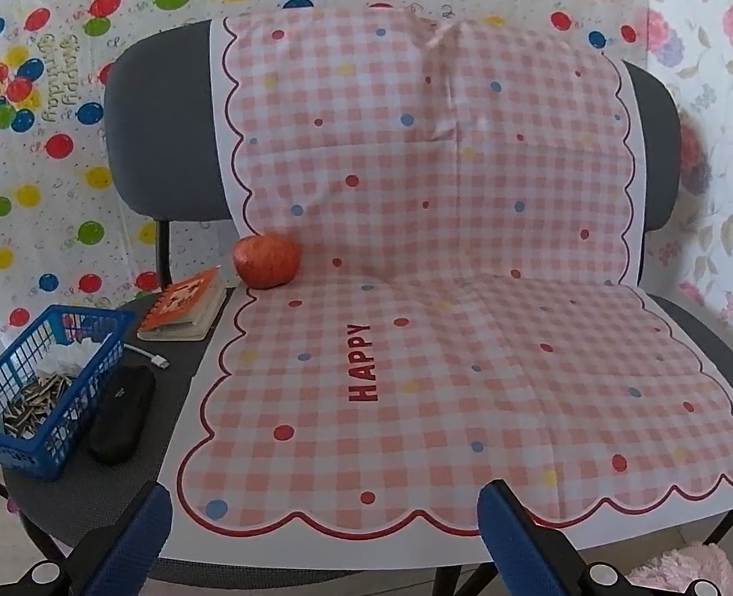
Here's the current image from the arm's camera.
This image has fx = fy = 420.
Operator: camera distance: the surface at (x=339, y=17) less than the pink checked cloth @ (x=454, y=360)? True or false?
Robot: false
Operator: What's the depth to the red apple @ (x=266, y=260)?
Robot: About 0.484 metres from the camera.
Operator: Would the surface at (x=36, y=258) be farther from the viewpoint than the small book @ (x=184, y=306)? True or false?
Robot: true
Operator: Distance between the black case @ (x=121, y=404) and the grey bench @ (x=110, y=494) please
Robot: Approximately 0.076 metres.
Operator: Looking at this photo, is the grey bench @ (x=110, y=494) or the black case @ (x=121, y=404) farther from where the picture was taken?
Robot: That's the black case.
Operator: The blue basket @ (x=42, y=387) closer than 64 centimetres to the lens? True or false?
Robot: true
